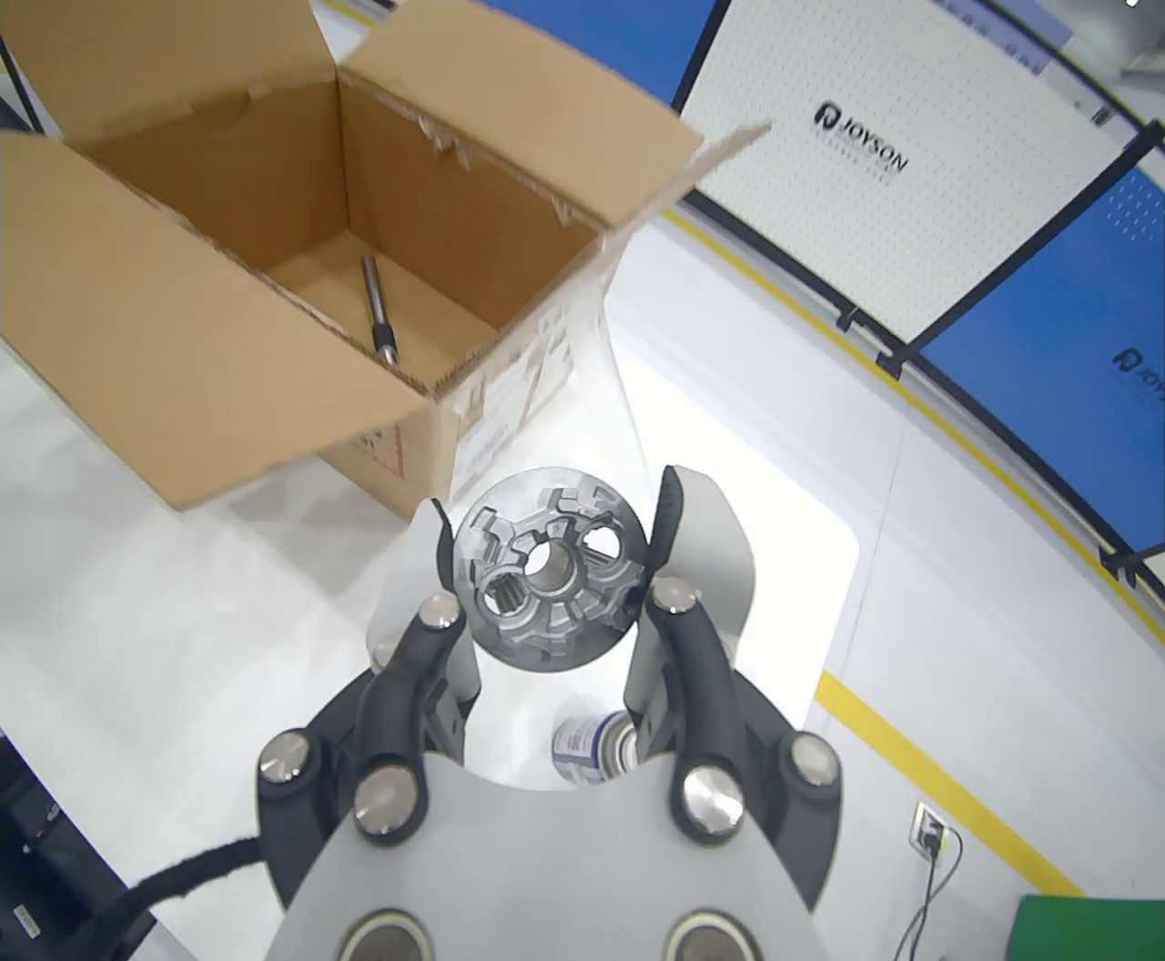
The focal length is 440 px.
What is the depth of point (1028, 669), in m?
1.358
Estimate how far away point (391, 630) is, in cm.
8.9
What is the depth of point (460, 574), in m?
0.109
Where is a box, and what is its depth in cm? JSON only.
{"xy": [184, 285], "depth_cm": 18.7}
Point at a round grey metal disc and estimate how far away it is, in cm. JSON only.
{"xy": [568, 521], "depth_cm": 11.4}
